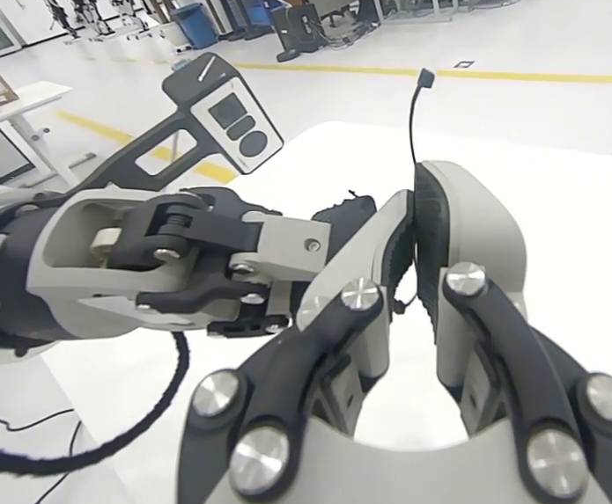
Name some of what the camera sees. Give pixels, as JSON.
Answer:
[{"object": "thin black zip tie", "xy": [425, 79]}]

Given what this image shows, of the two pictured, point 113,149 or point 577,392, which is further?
point 113,149

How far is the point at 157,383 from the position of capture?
49.7 centimetres

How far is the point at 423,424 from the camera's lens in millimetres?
338

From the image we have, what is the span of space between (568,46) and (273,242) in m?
2.905

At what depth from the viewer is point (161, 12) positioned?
5.247 meters

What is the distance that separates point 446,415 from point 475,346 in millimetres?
290

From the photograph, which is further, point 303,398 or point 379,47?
point 379,47

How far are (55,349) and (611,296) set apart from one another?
0.645 metres

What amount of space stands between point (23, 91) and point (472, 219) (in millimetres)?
3433

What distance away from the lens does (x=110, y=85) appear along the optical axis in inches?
190.65

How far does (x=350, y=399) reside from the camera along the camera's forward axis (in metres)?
0.091

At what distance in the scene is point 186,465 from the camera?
0.244 ft

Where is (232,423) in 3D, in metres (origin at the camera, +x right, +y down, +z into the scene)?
(-0.010, 0.027, 0.077)

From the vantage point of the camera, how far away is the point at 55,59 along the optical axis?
621.2cm

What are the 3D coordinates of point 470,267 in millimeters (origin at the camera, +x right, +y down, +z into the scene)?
(38, 4, 86)

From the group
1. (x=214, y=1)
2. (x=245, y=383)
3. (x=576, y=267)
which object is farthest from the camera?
(x=214, y=1)

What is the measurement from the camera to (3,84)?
106.32 inches
